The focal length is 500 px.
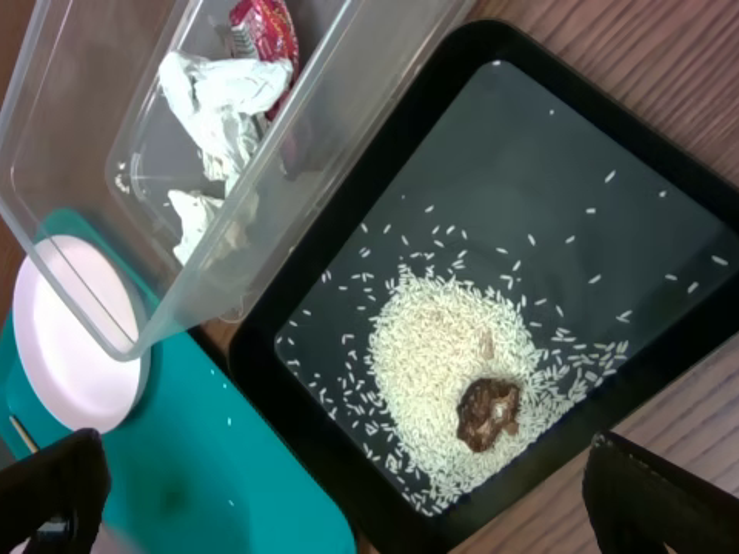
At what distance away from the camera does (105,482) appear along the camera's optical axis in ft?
0.31

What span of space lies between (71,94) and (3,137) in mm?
53

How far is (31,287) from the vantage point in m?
0.47

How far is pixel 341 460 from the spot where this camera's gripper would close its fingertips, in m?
0.27

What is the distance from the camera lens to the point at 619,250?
26.5 centimetres

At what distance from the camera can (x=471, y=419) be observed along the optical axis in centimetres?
29.7

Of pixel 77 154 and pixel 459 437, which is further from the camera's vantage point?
pixel 77 154

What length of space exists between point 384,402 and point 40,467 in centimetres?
27.5

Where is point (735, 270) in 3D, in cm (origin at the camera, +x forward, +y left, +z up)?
(24.6, -17.4, 0.3)

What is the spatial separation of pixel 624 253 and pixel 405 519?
0.22 m

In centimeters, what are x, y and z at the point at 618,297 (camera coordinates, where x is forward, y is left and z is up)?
(26.8, -13.0, -1.1)

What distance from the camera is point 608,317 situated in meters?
0.27

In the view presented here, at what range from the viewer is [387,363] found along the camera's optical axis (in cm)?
33.1

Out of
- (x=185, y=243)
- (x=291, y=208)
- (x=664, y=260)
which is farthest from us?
(x=185, y=243)

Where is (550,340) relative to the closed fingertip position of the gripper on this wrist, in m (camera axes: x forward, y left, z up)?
(0.190, -0.106, -0.001)

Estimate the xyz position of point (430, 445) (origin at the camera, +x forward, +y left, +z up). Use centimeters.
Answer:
(32.6, -3.9, -10.9)

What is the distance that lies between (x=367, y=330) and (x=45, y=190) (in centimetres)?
25.9

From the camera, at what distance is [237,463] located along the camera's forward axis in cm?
40.3

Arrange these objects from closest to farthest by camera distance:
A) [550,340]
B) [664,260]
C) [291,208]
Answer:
[664,260] → [550,340] → [291,208]

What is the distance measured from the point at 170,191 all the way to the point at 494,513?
306 millimetres

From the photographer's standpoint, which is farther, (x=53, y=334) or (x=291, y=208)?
(x=53, y=334)

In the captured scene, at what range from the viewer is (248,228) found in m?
0.28

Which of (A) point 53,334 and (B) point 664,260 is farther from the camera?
(A) point 53,334

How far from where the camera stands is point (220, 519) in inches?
16.53

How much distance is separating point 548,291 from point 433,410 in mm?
104

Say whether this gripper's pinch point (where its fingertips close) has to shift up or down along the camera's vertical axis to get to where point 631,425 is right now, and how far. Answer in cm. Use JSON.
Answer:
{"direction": "down", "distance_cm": 4.5}

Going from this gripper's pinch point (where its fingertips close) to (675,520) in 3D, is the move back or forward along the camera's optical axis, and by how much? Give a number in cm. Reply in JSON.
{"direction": "back", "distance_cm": 2.2}
